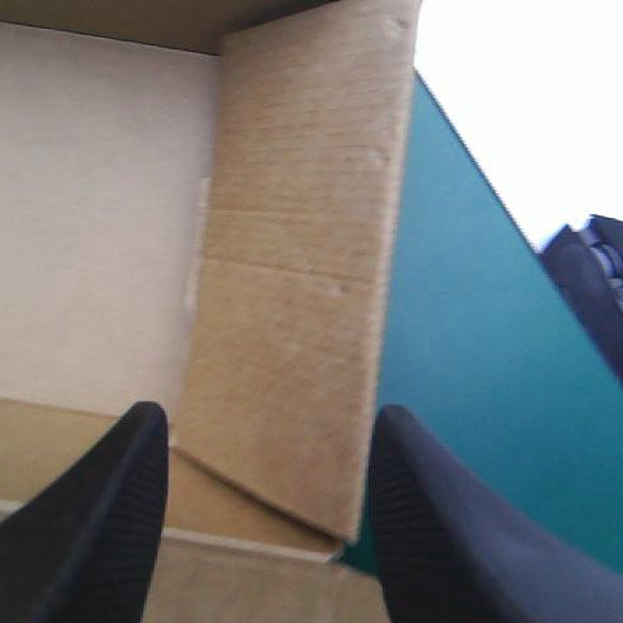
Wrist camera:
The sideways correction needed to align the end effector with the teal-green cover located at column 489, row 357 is 10.3 centimeters to the right.
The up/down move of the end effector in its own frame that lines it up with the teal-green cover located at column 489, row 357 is 6.4 centimeters down.
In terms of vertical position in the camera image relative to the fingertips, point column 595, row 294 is further up.
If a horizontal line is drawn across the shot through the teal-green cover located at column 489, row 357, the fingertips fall below it.
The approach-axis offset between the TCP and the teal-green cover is 16.2 centimeters.
